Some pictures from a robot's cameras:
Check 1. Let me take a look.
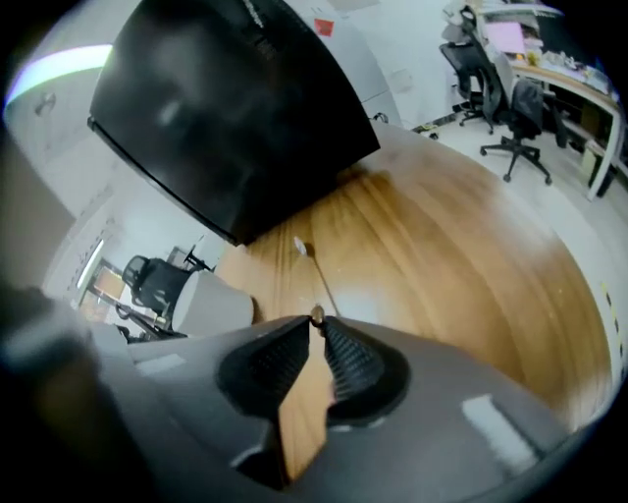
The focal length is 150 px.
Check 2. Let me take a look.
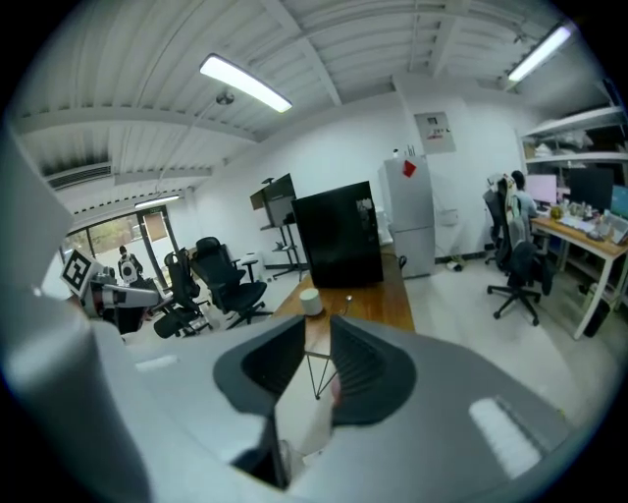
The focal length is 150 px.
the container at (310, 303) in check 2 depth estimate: 22.6 inches.
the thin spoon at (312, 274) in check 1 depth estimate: 7.0 inches.
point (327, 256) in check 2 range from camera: 28.2 inches.
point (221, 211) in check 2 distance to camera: 137.1 inches.
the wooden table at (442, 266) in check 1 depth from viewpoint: 4.0 inches.
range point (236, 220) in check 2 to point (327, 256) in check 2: 131.8 inches.
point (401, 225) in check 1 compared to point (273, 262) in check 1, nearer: Point (401, 225) in check 1.
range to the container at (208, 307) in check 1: 5.6 inches.
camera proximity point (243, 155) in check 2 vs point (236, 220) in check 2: Point (243, 155) in check 2.
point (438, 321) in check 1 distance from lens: 3.3 inches.
